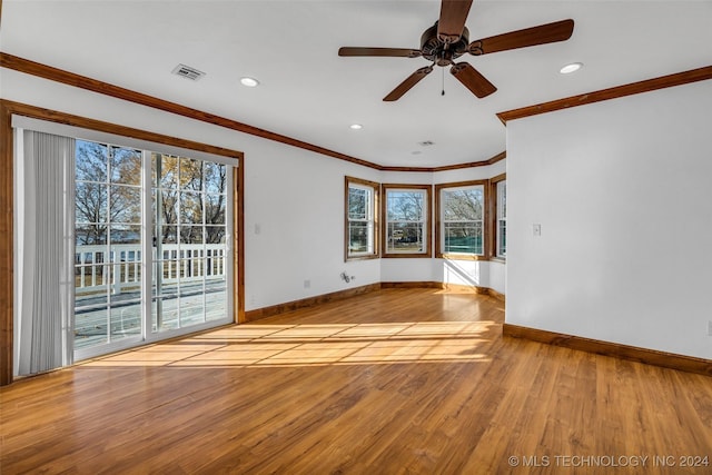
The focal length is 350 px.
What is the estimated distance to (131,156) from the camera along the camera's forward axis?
11.7ft

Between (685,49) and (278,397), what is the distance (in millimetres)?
3918

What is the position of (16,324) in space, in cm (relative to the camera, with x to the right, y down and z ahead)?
(-271, 69, 281)

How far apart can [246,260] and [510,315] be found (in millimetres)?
3259

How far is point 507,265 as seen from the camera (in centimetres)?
406

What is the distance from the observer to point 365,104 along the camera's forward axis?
3.65 meters

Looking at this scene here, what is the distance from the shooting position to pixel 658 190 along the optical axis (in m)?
3.12

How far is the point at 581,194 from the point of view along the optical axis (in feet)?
11.6

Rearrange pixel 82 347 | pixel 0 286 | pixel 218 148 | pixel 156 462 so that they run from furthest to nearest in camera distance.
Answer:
pixel 218 148 > pixel 82 347 > pixel 0 286 > pixel 156 462

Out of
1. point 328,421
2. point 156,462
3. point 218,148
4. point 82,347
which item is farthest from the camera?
point 218,148

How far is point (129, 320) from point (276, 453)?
2.49 m

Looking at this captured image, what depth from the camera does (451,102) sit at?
360 centimetres

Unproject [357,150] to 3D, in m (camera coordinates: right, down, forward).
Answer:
(0.03, -1.42, 5.77)

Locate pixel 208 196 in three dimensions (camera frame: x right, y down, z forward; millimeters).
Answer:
(-1770, -494, 4234)

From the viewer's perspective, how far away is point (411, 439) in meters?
2.08

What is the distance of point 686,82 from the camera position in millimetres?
2980

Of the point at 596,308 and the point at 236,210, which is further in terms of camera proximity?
the point at 236,210

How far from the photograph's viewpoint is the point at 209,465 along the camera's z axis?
1.87 m

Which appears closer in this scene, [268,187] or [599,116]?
[599,116]

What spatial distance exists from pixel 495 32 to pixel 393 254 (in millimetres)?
5205

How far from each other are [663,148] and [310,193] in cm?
419

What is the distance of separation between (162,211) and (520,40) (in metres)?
3.61
